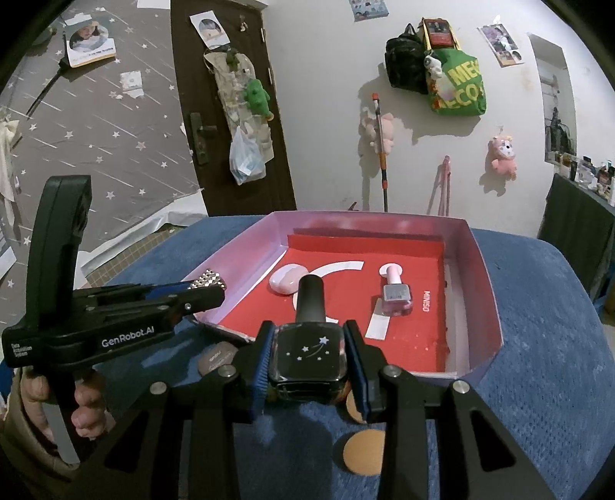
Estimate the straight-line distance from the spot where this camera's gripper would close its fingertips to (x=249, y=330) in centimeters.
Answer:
15.7

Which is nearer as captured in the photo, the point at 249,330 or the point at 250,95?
the point at 249,330

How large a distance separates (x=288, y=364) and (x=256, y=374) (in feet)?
0.065

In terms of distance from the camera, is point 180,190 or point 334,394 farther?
point 180,190

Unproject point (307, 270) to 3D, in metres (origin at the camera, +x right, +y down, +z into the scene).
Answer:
(0.000, 0.005, 0.325)

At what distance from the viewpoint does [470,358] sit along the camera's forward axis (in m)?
0.171

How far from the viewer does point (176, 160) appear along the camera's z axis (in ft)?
2.510

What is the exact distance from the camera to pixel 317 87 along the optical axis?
1.168 m

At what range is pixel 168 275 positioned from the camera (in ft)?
1.384

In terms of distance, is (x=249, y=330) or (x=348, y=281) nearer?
(x=249, y=330)

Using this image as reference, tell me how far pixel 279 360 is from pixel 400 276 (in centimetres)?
24.7

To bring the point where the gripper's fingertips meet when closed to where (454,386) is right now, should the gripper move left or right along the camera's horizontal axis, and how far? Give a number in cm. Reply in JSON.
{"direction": "right", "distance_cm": 5.0}

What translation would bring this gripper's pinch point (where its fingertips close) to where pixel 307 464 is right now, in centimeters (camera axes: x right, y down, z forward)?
(-0.2, 11.3, 0.4)

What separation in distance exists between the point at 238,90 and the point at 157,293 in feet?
4.234

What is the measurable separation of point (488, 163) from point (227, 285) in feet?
4.839

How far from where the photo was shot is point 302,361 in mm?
94

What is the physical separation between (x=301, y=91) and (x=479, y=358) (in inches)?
64.23

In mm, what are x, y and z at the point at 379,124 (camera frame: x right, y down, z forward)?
(391, -785, 1084)

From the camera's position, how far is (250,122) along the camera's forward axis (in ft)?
3.619

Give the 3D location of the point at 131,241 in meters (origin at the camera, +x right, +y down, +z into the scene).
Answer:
(-0.624, -0.090, 0.661)

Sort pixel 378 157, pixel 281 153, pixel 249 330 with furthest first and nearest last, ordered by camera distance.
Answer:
pixel 281 153 > pixel 378 157 > pixel 249 330

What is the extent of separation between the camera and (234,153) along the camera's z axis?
1048mm

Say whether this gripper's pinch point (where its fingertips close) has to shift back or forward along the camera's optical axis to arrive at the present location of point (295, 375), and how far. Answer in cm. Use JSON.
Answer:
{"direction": "back", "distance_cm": 4.1}

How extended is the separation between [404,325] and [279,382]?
0.185 metres

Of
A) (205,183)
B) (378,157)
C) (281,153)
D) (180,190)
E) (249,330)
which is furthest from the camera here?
(281,153)

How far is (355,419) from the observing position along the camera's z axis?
151mm

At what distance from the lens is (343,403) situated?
0.576ft
